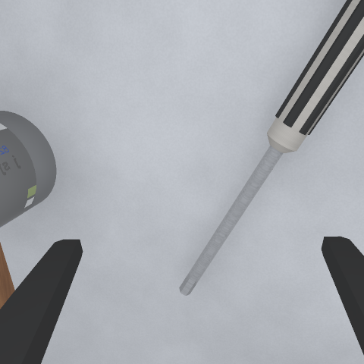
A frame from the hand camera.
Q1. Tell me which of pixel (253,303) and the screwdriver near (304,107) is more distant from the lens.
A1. Pixel (253,303) is the farther one.

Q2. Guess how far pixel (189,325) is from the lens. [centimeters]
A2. 18 centimeters or so.

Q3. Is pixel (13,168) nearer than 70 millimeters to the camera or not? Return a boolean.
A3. false

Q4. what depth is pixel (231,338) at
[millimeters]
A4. Close to 176 millimeters.

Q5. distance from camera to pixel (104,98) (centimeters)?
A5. 15 centimeters.

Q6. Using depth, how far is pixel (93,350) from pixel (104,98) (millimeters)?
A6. Roughly 145 millimeters.

